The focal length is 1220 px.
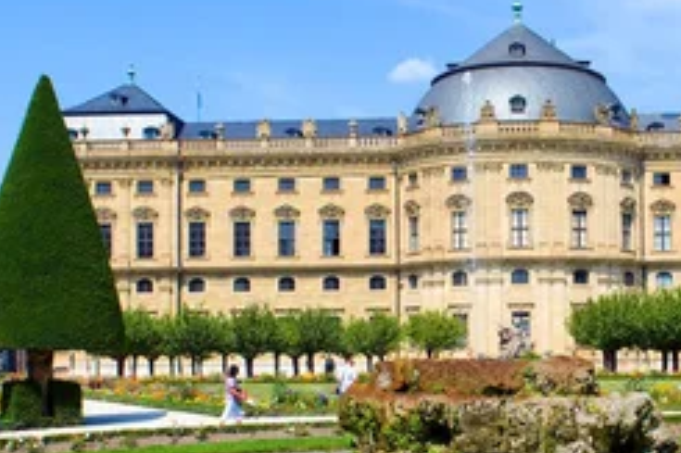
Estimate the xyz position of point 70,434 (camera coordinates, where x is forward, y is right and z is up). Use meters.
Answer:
(21.83, -4.66, -3.65)

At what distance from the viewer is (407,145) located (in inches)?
2234

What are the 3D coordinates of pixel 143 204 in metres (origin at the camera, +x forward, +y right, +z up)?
(60.42, -9.36, 1.02)

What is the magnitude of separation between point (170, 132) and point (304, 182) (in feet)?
23.4

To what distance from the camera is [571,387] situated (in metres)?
12.9

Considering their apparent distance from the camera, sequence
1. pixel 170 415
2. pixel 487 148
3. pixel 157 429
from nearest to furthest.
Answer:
1. pixel 157 429
2. pixel 170 415
3. pixel 487 148

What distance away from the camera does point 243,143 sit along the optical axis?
197ft

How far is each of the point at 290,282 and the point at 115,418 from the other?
31.0 meters

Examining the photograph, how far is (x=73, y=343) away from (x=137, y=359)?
29463mm

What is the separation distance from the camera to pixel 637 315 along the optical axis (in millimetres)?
42687

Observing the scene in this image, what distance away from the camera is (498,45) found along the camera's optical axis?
185ft

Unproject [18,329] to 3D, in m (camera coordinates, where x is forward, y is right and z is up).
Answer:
(24.96, -6.30, -2.05)

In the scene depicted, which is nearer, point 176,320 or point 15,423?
point 15,423

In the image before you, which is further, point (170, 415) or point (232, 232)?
point (232, 232)

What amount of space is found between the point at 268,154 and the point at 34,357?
112ft

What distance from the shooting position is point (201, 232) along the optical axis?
198ft

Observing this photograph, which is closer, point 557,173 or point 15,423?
point 15,423

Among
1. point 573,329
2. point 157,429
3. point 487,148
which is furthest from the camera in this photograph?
point 487,148

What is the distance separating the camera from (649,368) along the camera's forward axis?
49418 mm

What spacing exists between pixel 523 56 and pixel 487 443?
4437 centimetres

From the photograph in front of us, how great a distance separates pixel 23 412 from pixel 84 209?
14.0 feet

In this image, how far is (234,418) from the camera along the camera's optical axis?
26338mm

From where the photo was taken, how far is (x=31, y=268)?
25186 millimetres
